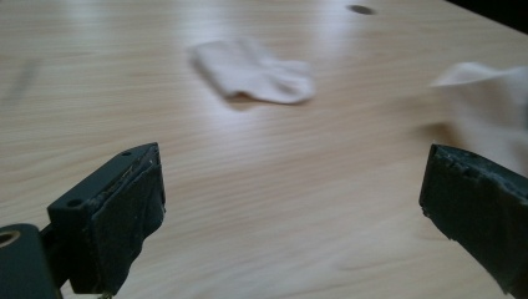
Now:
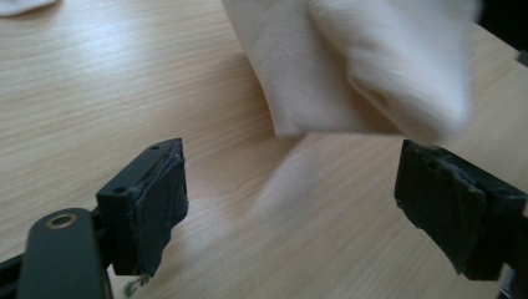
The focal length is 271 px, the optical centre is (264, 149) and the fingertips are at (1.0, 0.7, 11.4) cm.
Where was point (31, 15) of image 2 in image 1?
[304, 104]
